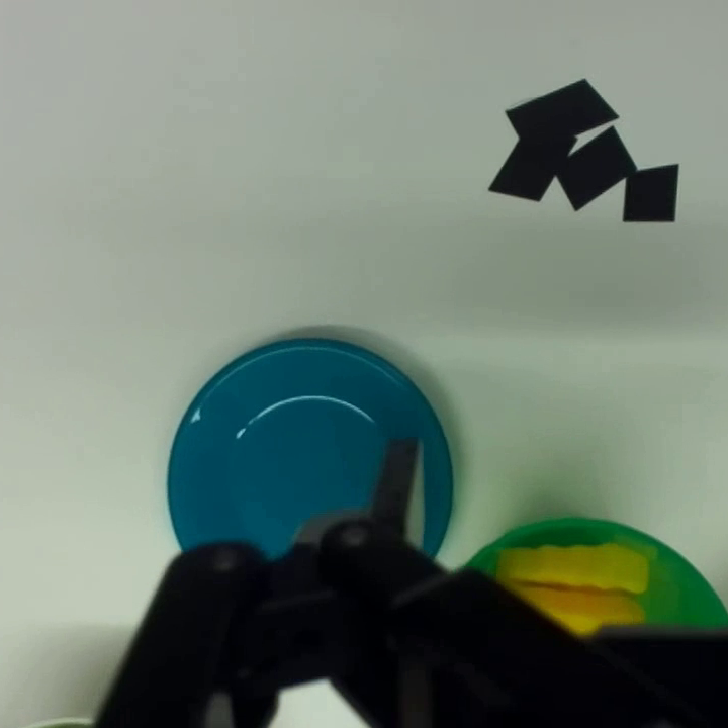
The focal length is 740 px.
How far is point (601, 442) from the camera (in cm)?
25.4
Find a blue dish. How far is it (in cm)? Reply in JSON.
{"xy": [294, 416], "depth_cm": 25.7}
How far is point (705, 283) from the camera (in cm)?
25.3
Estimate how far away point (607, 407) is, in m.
0.254
